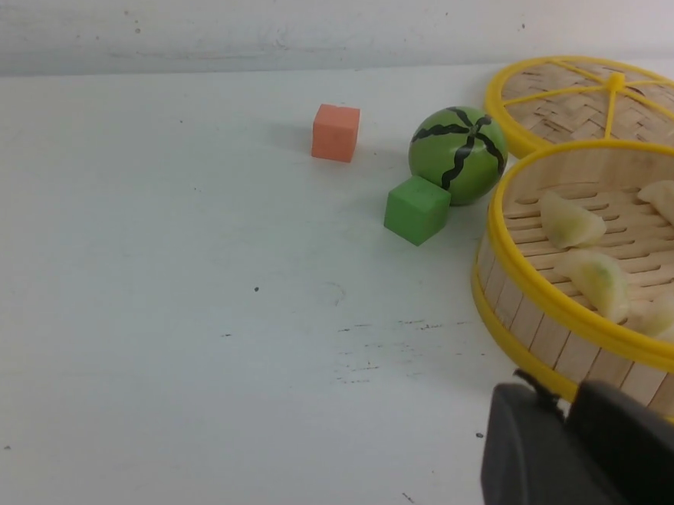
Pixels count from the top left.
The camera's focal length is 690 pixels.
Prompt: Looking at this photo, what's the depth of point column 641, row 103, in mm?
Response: 668 millimeters.

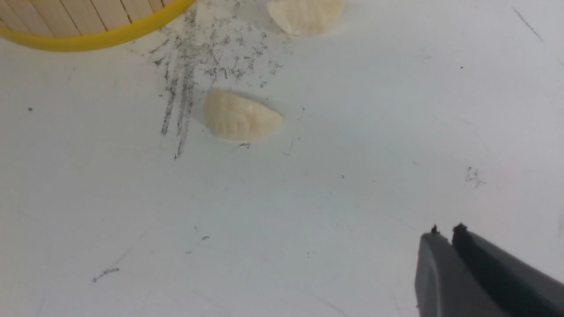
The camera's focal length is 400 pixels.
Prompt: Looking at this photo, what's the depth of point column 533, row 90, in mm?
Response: 305 millimeters.

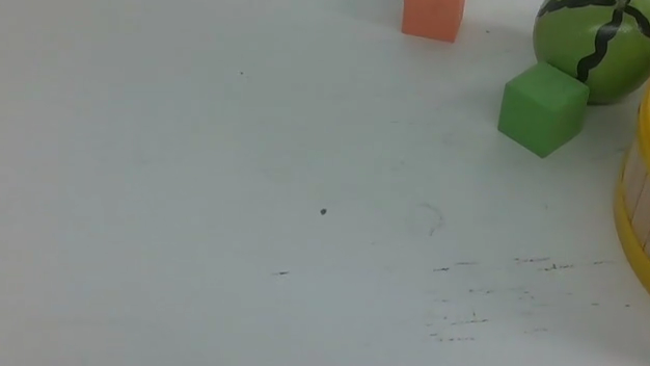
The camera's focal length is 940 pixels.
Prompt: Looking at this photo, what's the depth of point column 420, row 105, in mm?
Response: 557 millimeters.

